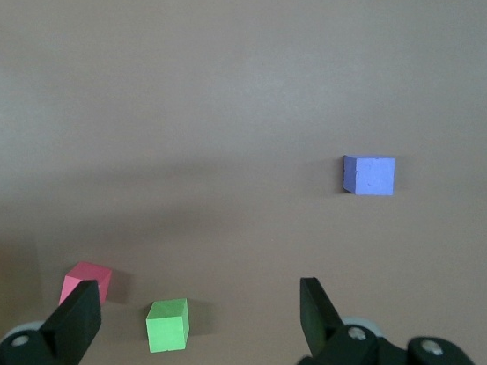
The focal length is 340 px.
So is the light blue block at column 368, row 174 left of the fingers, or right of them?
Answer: right
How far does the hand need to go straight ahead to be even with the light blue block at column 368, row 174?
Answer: 35.7 cm
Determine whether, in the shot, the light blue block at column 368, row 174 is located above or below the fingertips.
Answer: above
